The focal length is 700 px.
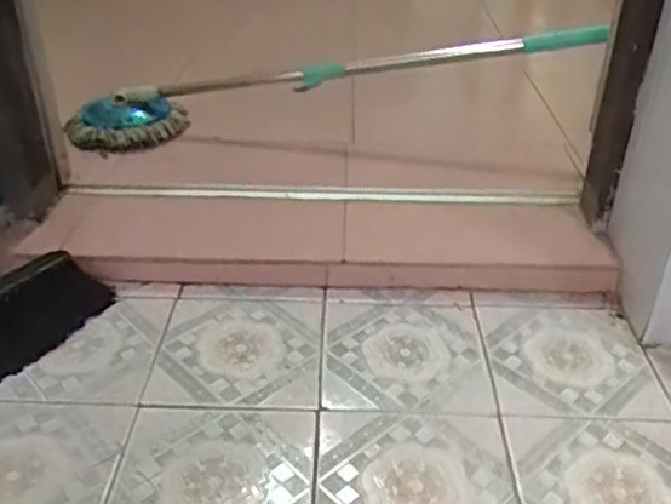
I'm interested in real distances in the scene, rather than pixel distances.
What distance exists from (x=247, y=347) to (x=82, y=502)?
0.275 meters

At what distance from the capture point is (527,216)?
108.6 centimetres

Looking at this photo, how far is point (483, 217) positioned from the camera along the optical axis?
109.9cm

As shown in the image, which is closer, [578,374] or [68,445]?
[68,445]

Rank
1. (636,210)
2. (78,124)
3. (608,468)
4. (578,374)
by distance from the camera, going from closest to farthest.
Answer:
1. (608,468)
2. (578,374)
3. (636,210)
4. (78,124)

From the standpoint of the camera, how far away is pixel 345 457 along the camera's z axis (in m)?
0.742

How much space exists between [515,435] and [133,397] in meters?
0.436

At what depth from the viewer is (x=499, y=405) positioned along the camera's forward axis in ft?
2.658

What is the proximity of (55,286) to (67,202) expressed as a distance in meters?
0.269

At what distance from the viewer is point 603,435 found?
0.773 m

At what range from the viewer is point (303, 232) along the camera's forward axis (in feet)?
3.727

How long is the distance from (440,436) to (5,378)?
509 mm

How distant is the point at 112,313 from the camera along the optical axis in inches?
37.01

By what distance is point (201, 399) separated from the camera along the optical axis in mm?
815

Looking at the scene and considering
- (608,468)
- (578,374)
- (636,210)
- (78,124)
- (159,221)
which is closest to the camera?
(608,468)

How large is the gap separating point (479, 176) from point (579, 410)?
618mm

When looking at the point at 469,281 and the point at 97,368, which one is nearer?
the point at 97,368

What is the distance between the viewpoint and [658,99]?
3.006 ft

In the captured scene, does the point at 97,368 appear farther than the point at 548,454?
Yes

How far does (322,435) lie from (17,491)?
0.316 meters

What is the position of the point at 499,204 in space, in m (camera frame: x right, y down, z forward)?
(0.263, -0.077, 1.119)

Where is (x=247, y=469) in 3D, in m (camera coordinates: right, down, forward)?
(-0.091, 0.226, 0.727)

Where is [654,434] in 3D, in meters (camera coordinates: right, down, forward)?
(0.354, 0.202, 0.775)
